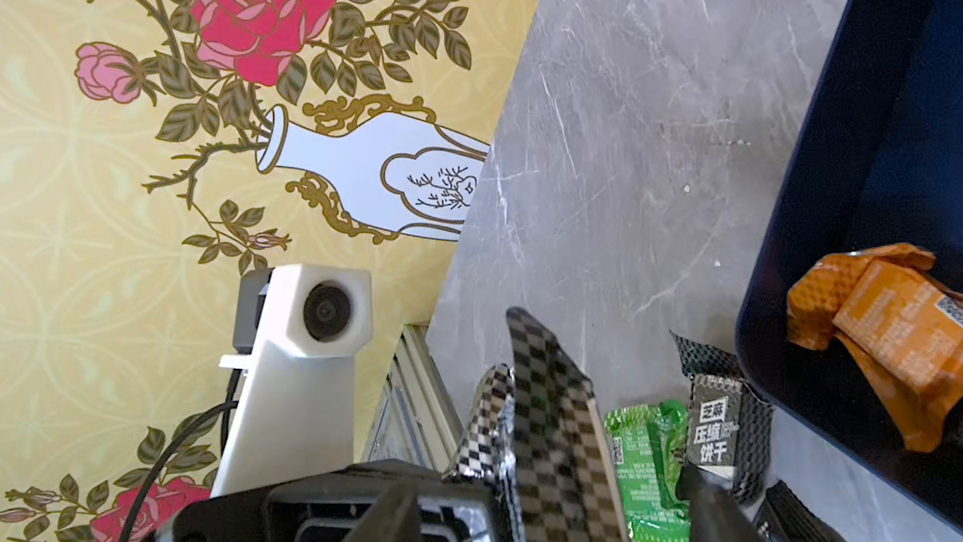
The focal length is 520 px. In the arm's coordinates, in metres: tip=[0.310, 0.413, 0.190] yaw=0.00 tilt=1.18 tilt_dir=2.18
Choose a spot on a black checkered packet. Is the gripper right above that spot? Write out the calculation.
Black checkered packet: pixel (701, 360)
Where the gripper would land: (544, 512)
Error right in the picture ≈ -0.088 m (measured in the arm's xy plane; from this camera angle, the point appears right of the landing spot)
Error up in the picture ≈ 0.049 m
Picture right, in the arm's axes = (cos(yaw), sin(yaw)) = (cos(0.00), sin(0.00)) = (1.000, 0.000)
Picture up, in the arm's axes = (-sin(yaw), cos(yaw)) = (0.000, 1.000)
Move = error right * picture right + error up * picture up = -0.088 * (1.000, 0.000) + 0.049 * (0.000, 1.000) = (-0.088, 0.049) m
Goal = tip + move = (0.310, 0.413) + (-0.088, 0.049) = (0.222, 0.462) m
Distance to move = sqrt((-0.088)^2 + 0.049^2) = 0.101 m
Lined up (within 0.02 m)? 0.101 >= 0.02, so no
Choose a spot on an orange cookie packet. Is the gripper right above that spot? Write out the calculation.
Orange cookie packet: pixel (913, 331)
Where the gripper would land: (544, 512)
Error right in the picture ≈ 0.011 m
Error up in the picture ≈ 0.047 m
Picture right, in the arm's axes = (cos(yaw), sin(yaw)) = (cos(0.00), sin(0.00)) = (1.000, 0.000)
Picture up, in the arm's axes = (-sin(yaw), cos(yaw)) = (0.000, 1.000)
Move = error right * picture right + error up * picture up = 0.011 * (1.000, 0.000) + 0.047 * (0.000, 1.000) = (0.011, 0.047) m
Goal = tip + move = (0.310, 0.413) + (0.011, 0.047) = (0.321, 0.460) m
Distance to move = sqrt(0.011^2 + 0.047^2) = 0.048 m
Lined up (within 0.02 m)? 0.048 >= 0.02, so no
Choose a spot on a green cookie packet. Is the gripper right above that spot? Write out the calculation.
Green cookie packet: pixel (645, 429)
Where the gripper would land: (544, 512)
Error right in the picture ≈ -0.131 m (measured in the arm's xy plane; from this camera angle, the point appears right of the landing spot)
Error up in the picture ≈ 0.019 m
Picture right, in the arm's axes = (cos(yaw), sin(yaw)) = (cos(0.00), sin(0.00)) = (1.000, 0.000)
Picture up, in the arm's axes = (-sin(yaw), cos(yaw)) = (0.000, 1.000)
Move = error right * picture right + error up * picture up = -0.131 * (1.000, 0.000) + 0.019 * (0.000, 1.000) = (-0.131, 0.019) m
Goal = tip + move = (0.310, 0.413) + (-0.131, 0.019) = (0.179, 0.432) m
Distance to move = sqrt((-0.131)^2 + 0.019^2) = 0.132 m
Lined up (within 0.02 m)? 0.132 >= 0.02, so no
